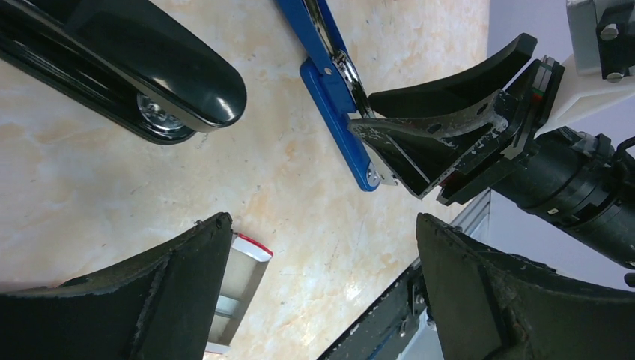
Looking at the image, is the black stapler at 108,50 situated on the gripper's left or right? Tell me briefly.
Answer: Hmm, left.
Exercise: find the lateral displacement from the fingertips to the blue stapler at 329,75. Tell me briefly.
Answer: 0.5 cm to the right, approximately.
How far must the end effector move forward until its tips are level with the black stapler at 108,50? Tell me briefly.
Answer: About 1.6 cm, forward only.
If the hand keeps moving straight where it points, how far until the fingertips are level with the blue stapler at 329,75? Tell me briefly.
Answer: 13.0 cm from the fingertips.
